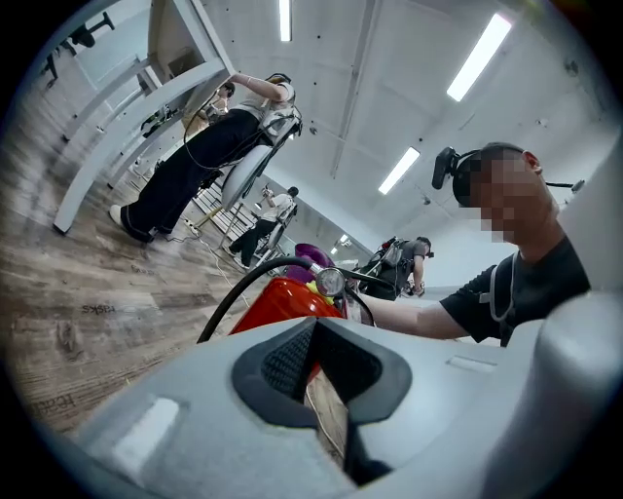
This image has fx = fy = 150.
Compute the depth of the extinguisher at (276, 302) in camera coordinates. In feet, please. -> Approx. 0.5 ft
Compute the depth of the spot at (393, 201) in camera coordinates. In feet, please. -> Approx. 10.7 ft
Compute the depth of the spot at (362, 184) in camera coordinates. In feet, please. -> Approx. 11.8 ft
